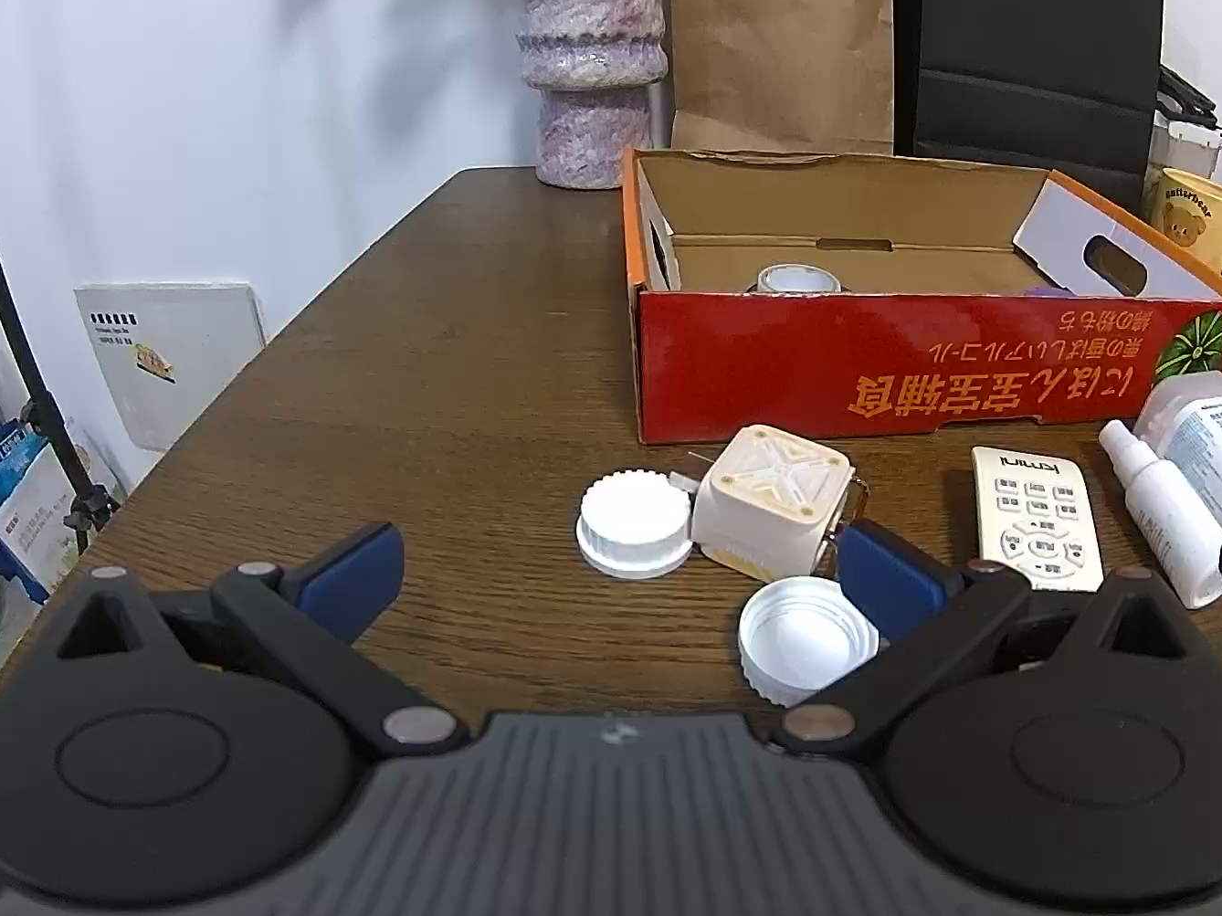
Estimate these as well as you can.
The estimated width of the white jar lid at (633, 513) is thirty-seven millimetres.
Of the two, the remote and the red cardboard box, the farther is the red cardboard box.
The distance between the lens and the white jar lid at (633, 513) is two hundred twenty-seven millimetres.
